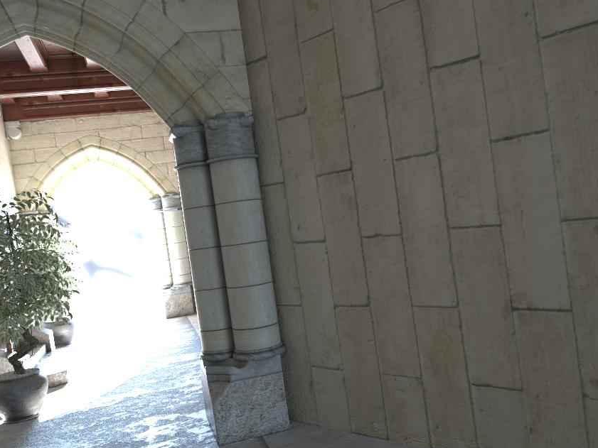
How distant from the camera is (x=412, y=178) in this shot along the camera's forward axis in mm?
2814

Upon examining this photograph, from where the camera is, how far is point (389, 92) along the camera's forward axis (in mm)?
2863

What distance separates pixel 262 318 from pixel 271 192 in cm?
70

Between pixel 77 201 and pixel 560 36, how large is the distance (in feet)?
31.0

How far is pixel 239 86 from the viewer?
345 cm

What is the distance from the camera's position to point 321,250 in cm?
328

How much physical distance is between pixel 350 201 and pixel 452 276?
0.66m

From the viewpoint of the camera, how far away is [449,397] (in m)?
2.78

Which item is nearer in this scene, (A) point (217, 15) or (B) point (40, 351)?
(A) point (217, 15)

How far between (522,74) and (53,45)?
19.0ft

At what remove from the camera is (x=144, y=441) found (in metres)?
3.59

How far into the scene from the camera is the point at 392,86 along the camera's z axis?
2.85 meters

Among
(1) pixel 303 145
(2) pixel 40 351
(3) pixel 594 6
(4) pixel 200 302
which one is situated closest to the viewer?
(3) pixel 594 6

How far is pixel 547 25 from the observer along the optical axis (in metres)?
2.31

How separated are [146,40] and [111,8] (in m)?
0.24

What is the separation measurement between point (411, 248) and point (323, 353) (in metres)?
0.85

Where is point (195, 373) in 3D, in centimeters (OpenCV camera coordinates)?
(-85, 124, 517)

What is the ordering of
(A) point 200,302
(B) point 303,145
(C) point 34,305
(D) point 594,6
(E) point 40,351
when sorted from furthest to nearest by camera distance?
(E) point 40,351 → (C) point 34,305 → (A) point 200,302 → (B) point 303,145 → (D) point 594,6

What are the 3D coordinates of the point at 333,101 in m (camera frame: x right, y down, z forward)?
(0.17, -0.60, 3.12)

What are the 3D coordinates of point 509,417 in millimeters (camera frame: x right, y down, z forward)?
(876, 808, 2574)

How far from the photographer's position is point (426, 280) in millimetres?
2814

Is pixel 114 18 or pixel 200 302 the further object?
pixel 200 302

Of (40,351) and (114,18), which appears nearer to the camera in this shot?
(114,18)
